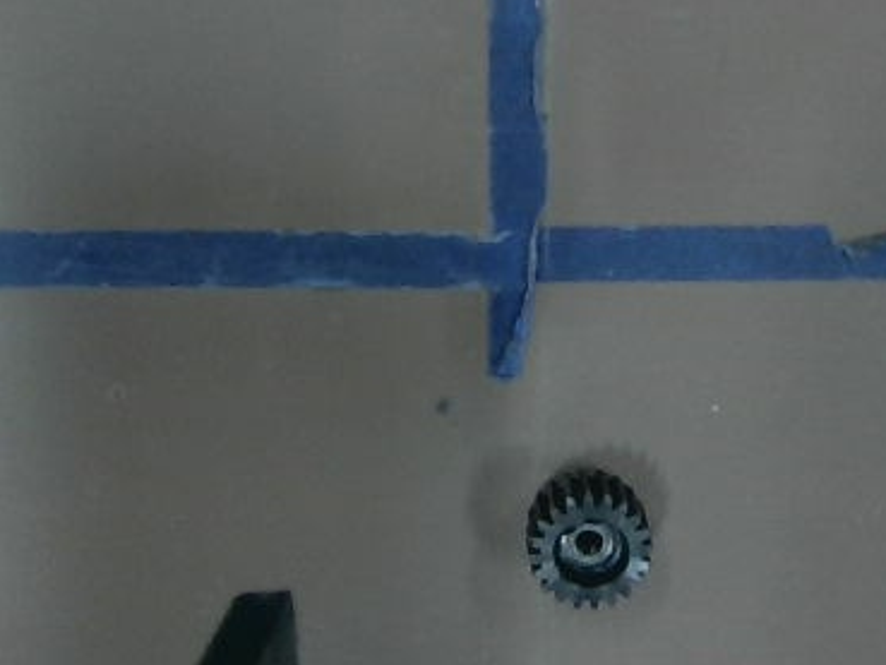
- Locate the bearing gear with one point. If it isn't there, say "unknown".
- x=589, y=534
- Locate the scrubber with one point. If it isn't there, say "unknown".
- unknown
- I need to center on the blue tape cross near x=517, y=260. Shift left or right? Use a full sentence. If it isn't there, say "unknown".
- To line up with the blue tape cross near x=517, y=260, the gripper must shift left.
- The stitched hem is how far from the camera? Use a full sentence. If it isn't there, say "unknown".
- unknown
